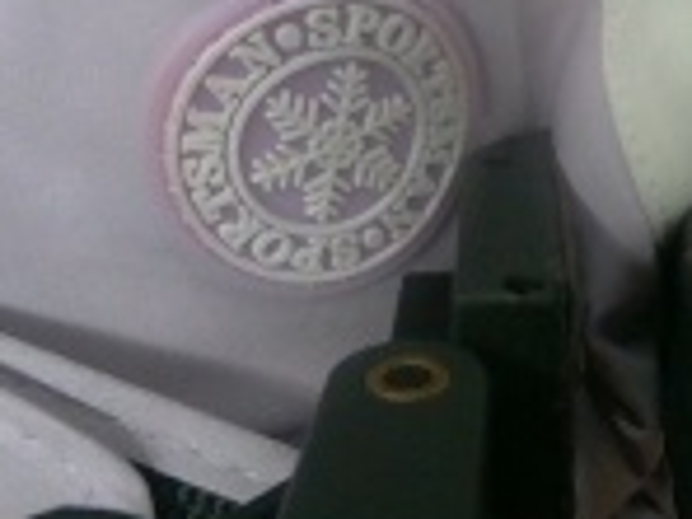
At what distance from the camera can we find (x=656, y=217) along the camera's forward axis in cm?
8.8

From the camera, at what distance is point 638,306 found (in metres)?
0.092

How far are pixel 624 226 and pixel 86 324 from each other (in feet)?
0.153

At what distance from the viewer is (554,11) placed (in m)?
0.086

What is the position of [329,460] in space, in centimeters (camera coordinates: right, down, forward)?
(-0.1, 1.2, 6.3)

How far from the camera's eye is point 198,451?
7.9cm

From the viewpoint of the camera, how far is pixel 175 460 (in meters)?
0.079

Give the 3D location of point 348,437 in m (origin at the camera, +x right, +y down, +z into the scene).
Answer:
(0.000, 0.011, 0.064)

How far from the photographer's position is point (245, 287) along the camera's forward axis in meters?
0.087

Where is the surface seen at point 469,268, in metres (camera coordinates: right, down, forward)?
(0.010, 0.001, 0.078)

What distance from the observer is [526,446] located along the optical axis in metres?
0.076

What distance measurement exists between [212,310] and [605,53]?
4.0 centimetres

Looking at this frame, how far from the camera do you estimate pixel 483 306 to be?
74 millimetres

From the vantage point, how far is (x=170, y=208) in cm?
8.4

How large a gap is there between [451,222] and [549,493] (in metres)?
0.027

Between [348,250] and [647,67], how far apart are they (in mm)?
30

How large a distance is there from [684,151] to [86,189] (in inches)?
1.98
